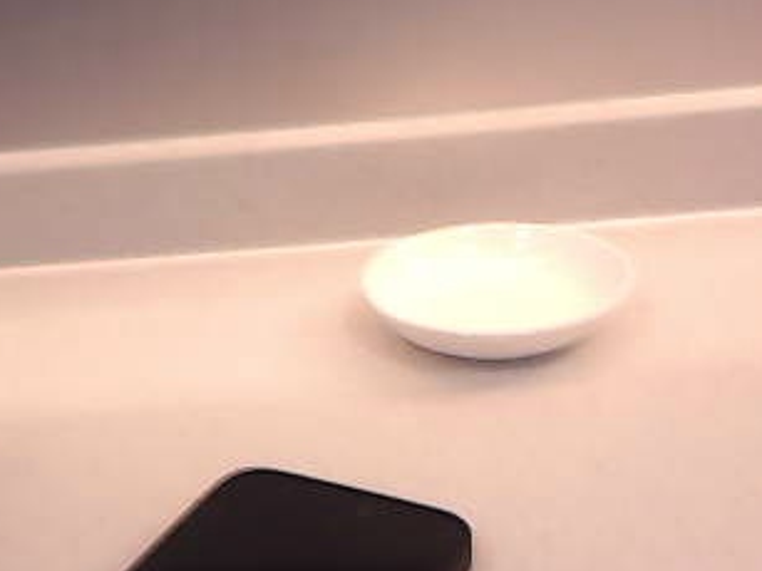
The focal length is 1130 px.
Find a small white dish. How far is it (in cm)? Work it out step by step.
Position in the image: (507, 289)
Opposite edges: (363, 291), (629, 291)
Apparent span = 629 - 363 = 266 px
Real span ≈ 9.8 cm
Depth = focal length × real span / apparent span = 1130 × 9.8 / 266 = 41.6 cm
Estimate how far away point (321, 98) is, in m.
0.512
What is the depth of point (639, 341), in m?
0.417
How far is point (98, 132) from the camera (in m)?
0.521
